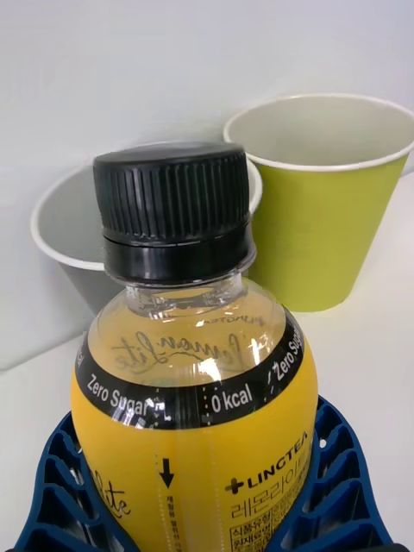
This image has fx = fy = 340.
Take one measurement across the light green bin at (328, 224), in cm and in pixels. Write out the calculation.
Real size ~ 27.9 cm
Opposite edges: (318, 95), (318, 310)
Size in the image = 310 - 95 = 215 px
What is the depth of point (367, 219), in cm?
35.5
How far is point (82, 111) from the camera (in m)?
0.335
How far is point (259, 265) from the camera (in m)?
0.447
